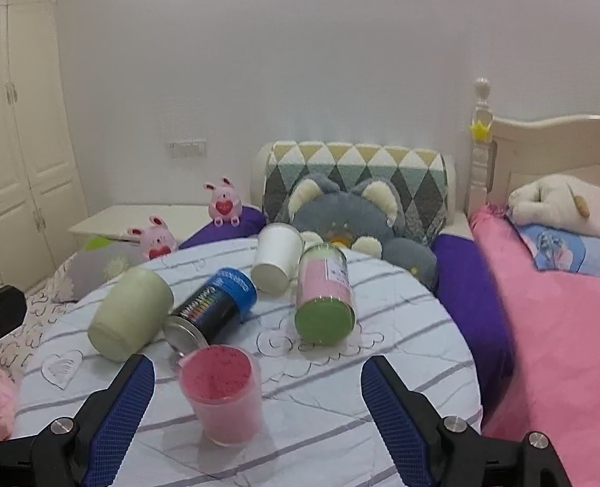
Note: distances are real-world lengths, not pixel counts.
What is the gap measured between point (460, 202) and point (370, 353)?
106.8 centimetres

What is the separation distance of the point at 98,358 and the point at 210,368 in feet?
0.600

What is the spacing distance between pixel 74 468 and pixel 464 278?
837mm

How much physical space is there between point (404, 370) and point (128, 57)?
1.771 metres

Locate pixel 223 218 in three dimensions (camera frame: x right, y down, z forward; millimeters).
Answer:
(-252, -84, 1061)

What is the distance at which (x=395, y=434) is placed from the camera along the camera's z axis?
81 millimetres

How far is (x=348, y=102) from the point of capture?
1171 millimetres

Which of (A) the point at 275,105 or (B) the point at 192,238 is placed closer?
(B) the point at 192,238

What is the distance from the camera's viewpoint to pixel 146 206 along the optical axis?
1690 millimetres

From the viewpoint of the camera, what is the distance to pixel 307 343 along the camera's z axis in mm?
355

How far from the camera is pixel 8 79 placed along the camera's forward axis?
43.59 inches

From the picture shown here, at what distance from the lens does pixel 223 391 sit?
23.3cm

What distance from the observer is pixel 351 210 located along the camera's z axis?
0.998m

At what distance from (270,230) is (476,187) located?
38.50 inches

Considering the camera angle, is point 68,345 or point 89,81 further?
point 89,81

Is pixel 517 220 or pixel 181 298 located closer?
pixel 181 298

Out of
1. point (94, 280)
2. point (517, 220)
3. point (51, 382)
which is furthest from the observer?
point (94, 280)

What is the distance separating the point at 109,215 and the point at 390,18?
5.502 ft

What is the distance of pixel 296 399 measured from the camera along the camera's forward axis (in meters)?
0.281

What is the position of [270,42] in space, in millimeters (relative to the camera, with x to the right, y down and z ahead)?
(-90, -814, 1132)

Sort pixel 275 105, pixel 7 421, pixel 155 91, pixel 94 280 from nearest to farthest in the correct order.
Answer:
pixel 7 421
pixel 94 280
pixel 275 105
pixel 155 91

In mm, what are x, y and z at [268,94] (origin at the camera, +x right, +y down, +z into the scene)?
(-111, -616, 1245)

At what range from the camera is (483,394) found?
0.554 meters
